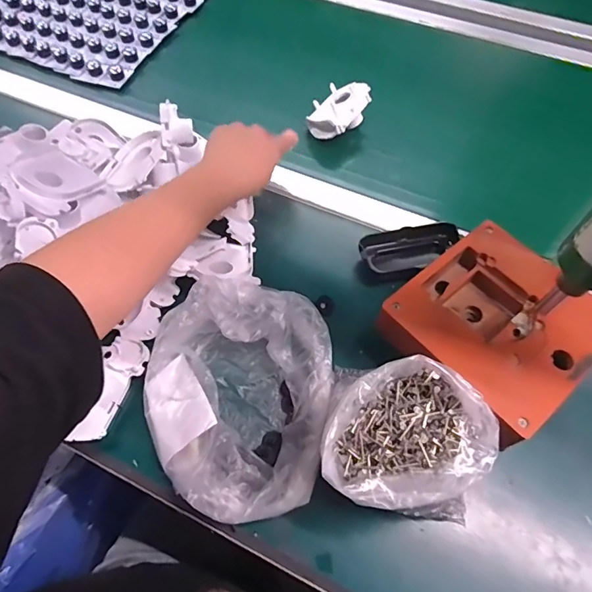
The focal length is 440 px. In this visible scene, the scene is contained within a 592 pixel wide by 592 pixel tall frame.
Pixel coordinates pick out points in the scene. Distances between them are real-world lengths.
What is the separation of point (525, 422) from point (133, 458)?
323 millimetres

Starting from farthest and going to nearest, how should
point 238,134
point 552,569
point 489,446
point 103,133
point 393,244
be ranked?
point 103,133
point 393,244
point 238,134
point 552,569
point 489,446

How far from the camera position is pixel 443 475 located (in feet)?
0.96

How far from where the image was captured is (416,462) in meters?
0.30

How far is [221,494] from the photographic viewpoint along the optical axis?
1.147 feet

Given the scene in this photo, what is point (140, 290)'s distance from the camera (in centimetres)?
34.3

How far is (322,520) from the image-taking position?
357 millimetres

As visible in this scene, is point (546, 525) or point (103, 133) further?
point (103, 133)

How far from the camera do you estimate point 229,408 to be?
40.8 centimetres

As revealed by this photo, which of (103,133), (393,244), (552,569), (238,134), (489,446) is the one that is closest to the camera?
(489,446)

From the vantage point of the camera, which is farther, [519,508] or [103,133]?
[103,133]

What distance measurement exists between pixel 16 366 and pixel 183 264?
0.20m

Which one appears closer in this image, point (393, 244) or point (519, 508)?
point (519, 508)

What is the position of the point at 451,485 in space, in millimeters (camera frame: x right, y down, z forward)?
(105, 128, 294)

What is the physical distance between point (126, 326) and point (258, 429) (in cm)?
16.3

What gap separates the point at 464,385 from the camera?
1.004 feet

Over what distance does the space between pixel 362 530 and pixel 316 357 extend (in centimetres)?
14.4

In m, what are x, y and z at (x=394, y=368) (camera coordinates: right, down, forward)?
(0.071, 0.052, 0.311)

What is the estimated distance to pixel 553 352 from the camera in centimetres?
36.0

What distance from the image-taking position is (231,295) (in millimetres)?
392

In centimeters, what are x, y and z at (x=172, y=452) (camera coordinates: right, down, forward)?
(-10.3, 13.0, 36.3)

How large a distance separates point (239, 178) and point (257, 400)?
21.0 cm

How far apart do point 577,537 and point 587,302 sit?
193mm
